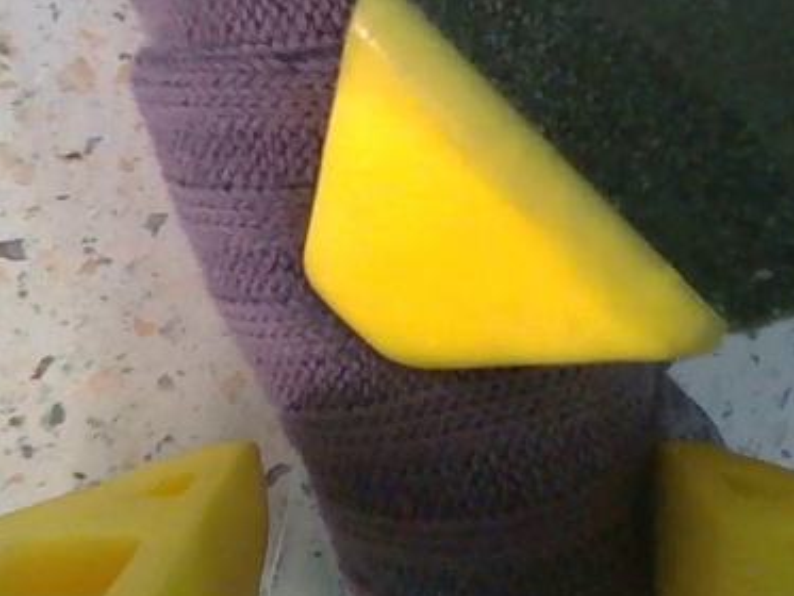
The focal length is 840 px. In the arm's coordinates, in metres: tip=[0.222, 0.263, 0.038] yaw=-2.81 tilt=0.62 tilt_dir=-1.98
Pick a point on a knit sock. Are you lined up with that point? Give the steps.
Knit sock: at (486, 494)
Where the gripper would land if lowered vertically: (456, 484)
Offset right in the picture ~ -0.002 m
Offset up in the picture ~ 0.002 m
Picture right, in the arm's axes = (cos(yaw), sin(yaw)) = (cos(-2.81), sin(-2.81)) = (-0.946, -0.326)
Picture up, in the arm's axes = (-sin(yaw), cos(yaw)) = (0.326, -0.946)
Move = offset right * picture right + offset up * picture up = -0.002 * (-0.946, -0.326) + 0.002 * (0.326, -0.946) = (0.003, -0.001) m
Goal = tip + move = (0.222, 0.263) + (0.003, -0.001) = (0.225, 0.262) m
Distance to move = sqrt(0.003**2 + (-0.001)**2) = 0.003 m
Lined up (within 0.02 m)? 0.003 < 0.02, so yes
